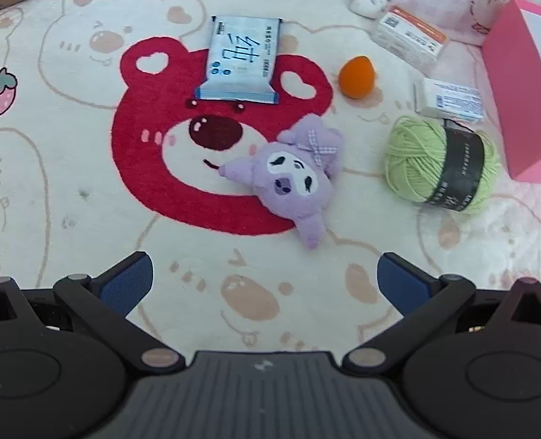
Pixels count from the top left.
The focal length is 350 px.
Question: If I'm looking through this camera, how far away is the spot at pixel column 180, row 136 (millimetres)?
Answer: Its depth is about 337 millimetres.

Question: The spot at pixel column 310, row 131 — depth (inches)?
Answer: About 12.4 inches.

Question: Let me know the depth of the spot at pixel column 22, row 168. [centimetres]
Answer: Looks like 31.7 centimetres.

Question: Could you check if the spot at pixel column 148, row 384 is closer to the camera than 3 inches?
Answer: Yes.

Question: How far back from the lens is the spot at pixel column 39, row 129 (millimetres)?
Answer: Its depth is about 330 millimetres.

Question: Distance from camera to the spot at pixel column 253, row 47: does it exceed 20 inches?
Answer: No.

